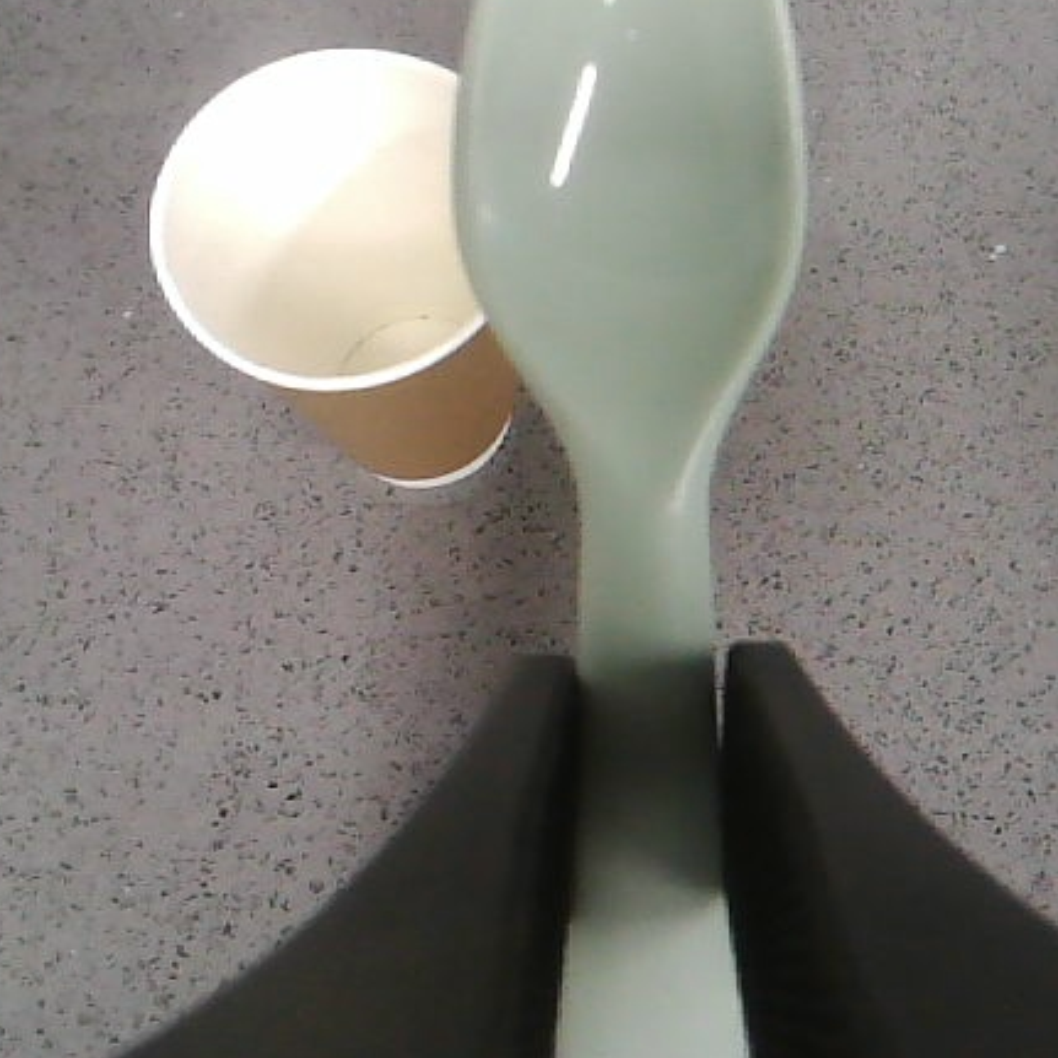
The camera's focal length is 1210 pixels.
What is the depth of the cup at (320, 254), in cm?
32.2
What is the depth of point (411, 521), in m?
0.385
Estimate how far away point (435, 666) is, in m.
0.369
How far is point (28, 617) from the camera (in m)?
0.375
